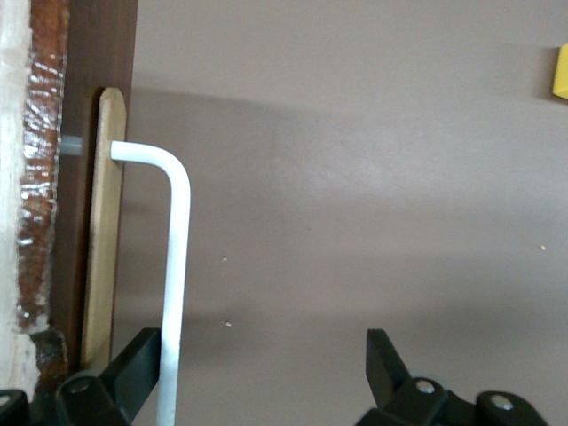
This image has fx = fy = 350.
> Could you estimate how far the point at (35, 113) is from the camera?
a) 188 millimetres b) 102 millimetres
b)
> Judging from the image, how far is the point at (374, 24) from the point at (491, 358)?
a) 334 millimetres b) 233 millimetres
a)
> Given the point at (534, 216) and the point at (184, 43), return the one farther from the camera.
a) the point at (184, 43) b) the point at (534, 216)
b)
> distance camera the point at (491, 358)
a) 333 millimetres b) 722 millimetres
a)
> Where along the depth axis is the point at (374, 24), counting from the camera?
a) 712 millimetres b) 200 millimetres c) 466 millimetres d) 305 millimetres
d)
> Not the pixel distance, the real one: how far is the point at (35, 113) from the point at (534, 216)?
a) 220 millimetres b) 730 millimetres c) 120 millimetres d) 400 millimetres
d)
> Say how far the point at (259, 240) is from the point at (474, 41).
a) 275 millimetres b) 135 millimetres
a)
